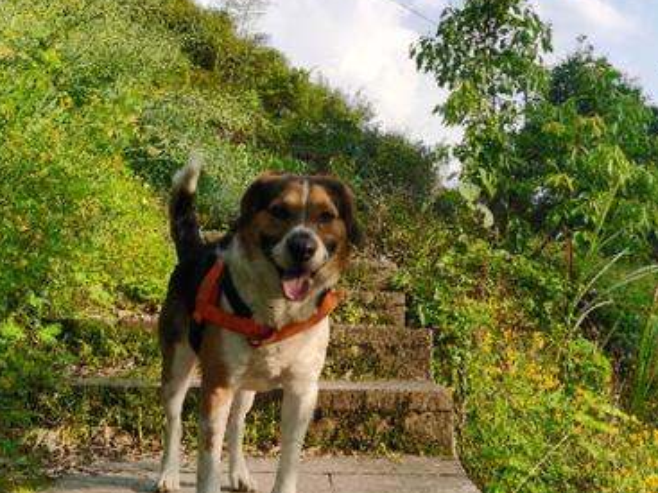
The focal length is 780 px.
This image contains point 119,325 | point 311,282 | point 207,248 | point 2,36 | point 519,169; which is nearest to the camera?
point 311,282

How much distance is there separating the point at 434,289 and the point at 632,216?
6.45 feet

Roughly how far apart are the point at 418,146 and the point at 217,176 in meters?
2.90

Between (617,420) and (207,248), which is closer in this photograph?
(207,248)

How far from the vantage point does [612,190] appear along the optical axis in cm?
576

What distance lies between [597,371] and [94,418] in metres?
3.06

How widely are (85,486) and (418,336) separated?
1.86m

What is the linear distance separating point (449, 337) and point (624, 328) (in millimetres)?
2070

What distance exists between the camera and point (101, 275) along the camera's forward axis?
442 centimetres

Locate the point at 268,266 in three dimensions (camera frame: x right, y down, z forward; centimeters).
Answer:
(-19, 6, 247)

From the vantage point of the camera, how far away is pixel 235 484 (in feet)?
9.78

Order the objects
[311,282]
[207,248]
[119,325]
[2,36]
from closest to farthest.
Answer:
[311,282] → [207,248] → [119,325] → [2,36]

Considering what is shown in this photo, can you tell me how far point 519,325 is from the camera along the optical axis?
5451mm

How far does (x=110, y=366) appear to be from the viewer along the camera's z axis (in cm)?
398

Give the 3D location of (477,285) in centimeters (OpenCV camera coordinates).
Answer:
(105, 27, 554)

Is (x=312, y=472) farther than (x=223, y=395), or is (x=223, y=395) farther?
(x=312, y=472)

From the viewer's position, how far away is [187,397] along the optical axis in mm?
3659

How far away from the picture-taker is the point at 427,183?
26.0ft

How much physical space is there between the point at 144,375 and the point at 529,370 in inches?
82.4

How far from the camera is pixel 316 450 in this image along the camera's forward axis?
11.6 ft

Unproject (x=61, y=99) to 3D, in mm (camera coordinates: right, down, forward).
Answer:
(-1656, -918, 4896)

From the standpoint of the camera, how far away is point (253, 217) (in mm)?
2515

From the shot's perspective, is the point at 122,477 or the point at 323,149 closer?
the point at 122,477
